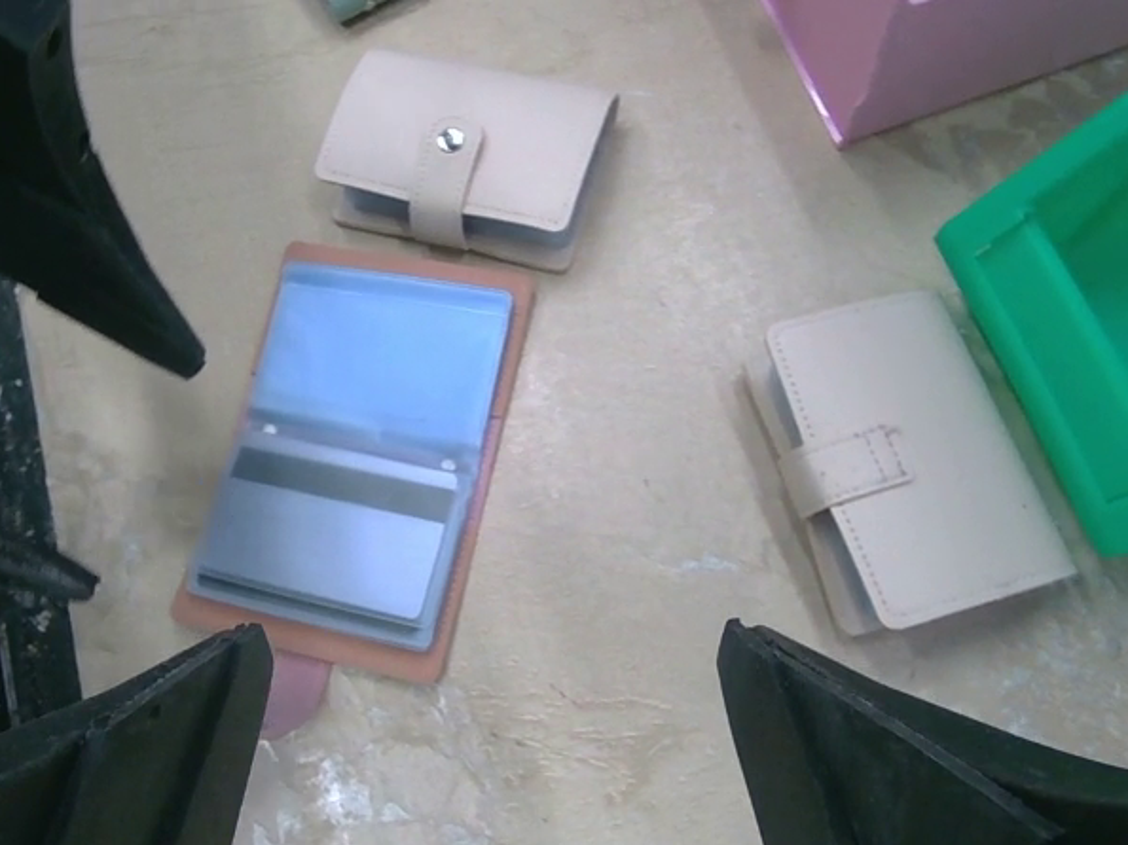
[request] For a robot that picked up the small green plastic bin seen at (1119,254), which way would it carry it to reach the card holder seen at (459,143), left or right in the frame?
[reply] Left
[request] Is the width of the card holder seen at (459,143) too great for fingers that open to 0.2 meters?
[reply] No
